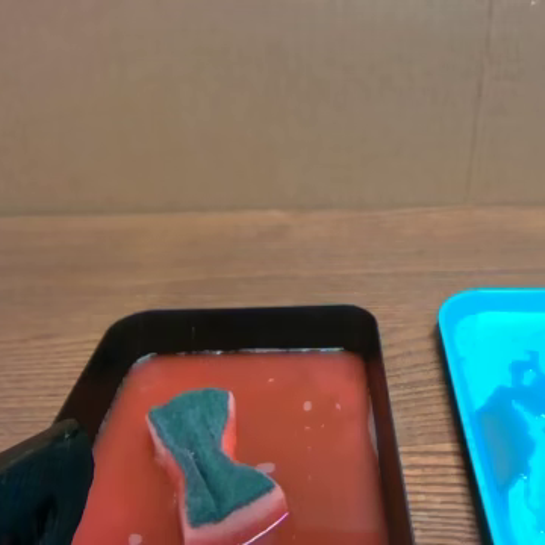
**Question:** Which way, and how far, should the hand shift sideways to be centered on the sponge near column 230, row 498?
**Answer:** left 4.8 cm

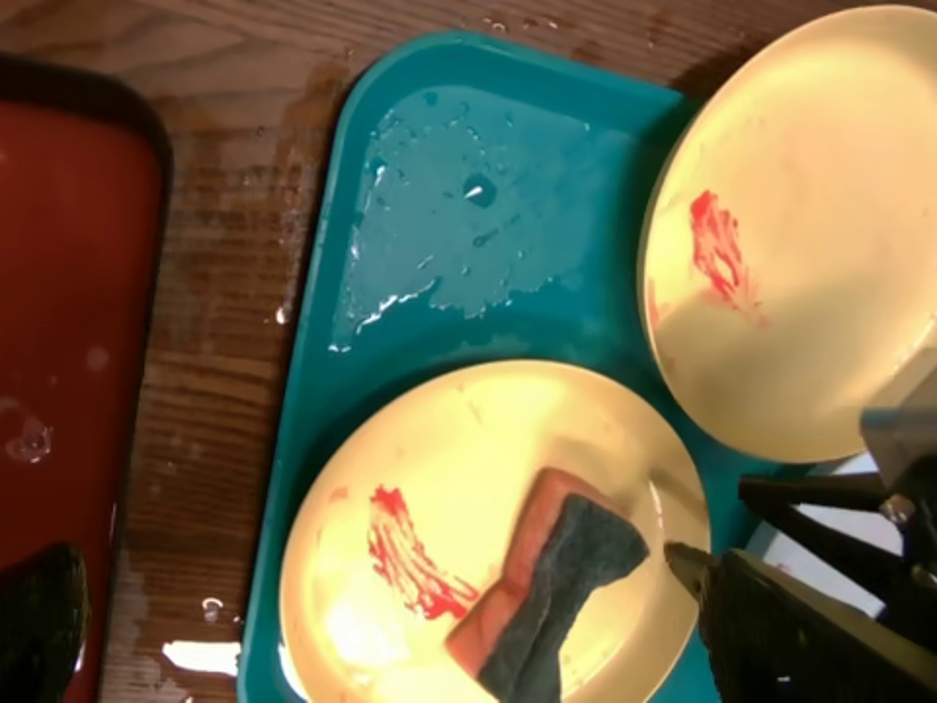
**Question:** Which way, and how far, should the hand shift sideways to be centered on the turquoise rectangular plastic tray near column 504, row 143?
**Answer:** right 4.3 cm

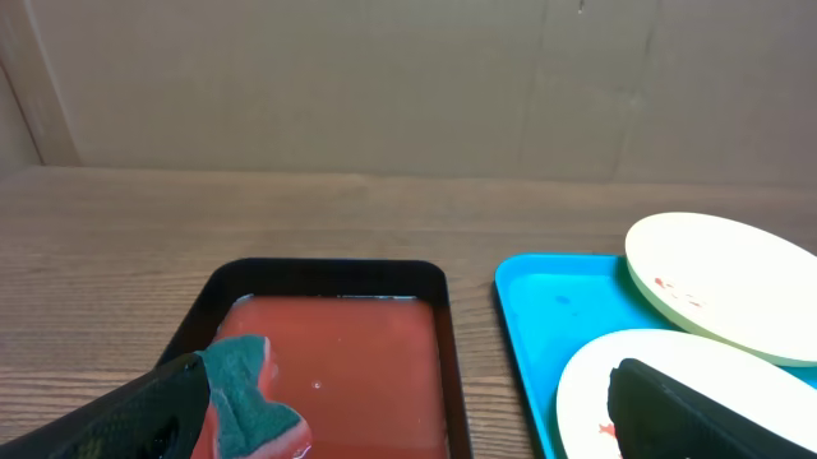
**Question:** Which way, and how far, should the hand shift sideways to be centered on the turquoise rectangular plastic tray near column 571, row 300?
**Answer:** right 14.5 cm

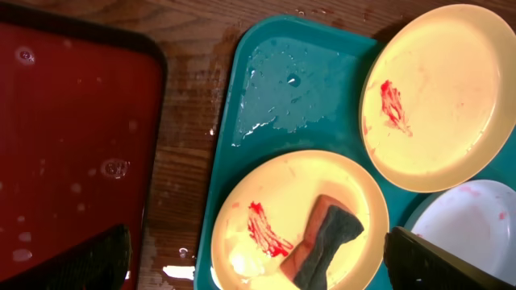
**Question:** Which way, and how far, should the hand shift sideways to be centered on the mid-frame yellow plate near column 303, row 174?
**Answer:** right 4.6 cm

